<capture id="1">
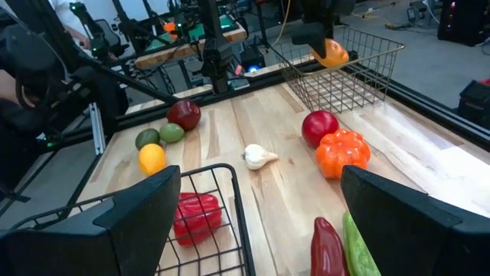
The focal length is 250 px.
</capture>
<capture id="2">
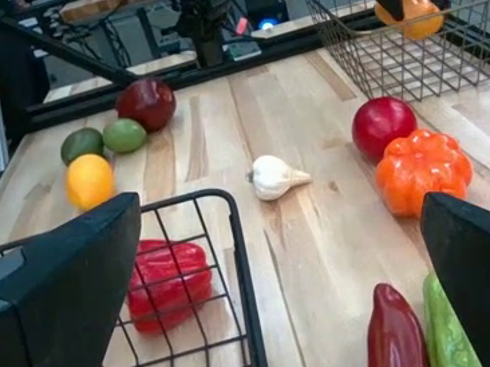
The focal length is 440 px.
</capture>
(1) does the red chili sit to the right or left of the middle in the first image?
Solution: right
